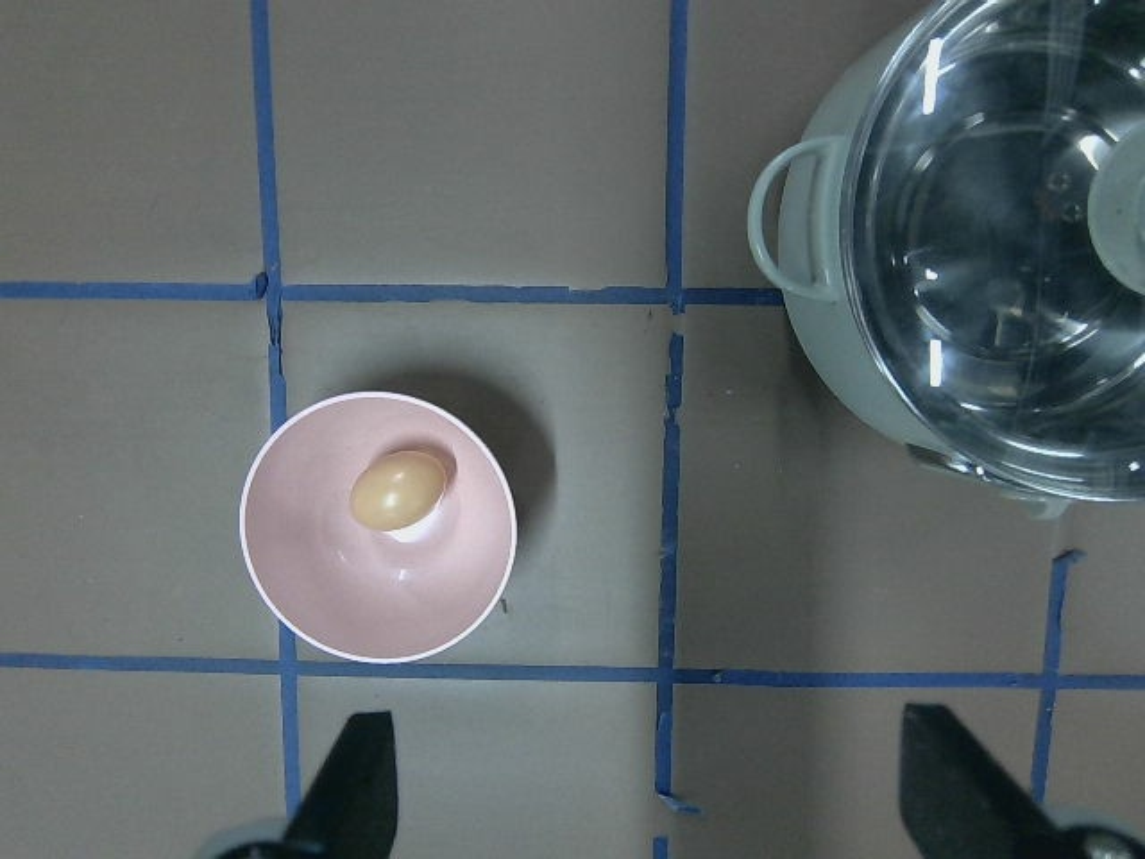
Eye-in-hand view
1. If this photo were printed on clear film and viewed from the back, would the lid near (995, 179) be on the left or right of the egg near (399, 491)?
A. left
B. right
A
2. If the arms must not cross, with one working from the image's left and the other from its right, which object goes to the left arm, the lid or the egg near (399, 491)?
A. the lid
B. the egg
B
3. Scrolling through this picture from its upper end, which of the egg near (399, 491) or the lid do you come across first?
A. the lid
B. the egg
A
